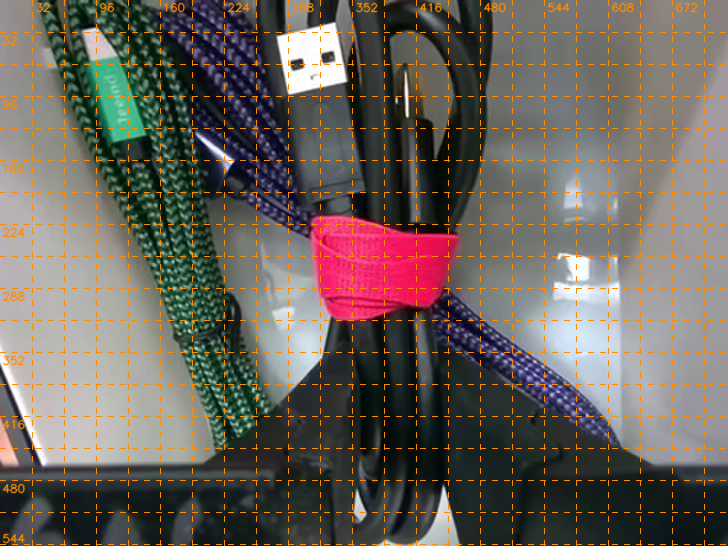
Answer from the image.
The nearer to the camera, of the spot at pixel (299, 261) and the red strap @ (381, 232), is the red strap @ (381, 232).
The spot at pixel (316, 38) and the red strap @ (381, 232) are 0.037 m apart.
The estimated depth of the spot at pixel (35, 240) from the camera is 0.100 m.
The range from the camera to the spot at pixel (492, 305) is 0.136 m.
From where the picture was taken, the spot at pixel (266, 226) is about 0.140 m away.
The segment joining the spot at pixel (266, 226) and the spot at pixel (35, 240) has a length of 0.057 m.
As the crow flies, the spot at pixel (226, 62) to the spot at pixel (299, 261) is 0.055 m.
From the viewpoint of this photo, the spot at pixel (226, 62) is 0.118 m away.
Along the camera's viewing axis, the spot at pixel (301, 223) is 0.126 m out.
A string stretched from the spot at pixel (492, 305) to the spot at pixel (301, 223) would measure 0.056 m.
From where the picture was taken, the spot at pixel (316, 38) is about 0.089 m away.
